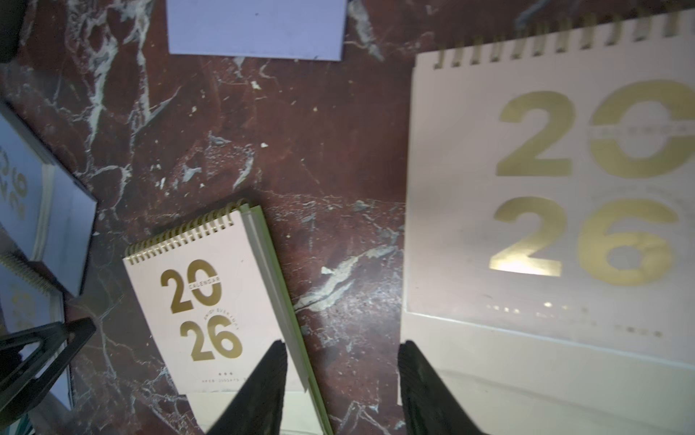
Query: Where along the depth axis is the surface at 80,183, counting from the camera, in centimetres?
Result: The depth is 28.4 centimetres.
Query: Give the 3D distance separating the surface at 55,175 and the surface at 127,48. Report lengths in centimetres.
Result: It comes to 18.9 centimetres.
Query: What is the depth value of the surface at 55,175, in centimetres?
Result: Maybe 29.0 centimetres.
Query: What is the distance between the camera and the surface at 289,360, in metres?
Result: 0.181 metres.
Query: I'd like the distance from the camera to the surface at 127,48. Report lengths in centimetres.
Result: 22.2 centimetres or so.
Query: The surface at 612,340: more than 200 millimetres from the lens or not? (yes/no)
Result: No.
